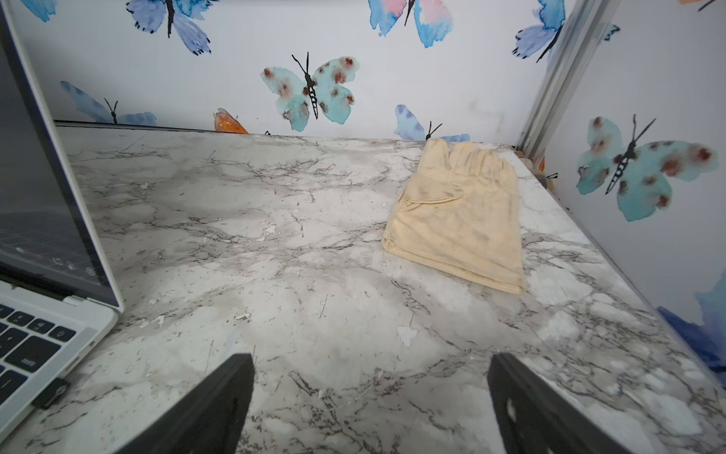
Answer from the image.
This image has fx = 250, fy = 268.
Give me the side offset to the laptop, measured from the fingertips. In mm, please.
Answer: left by 221 mm
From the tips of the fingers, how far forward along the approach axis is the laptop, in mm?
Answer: 84 mm
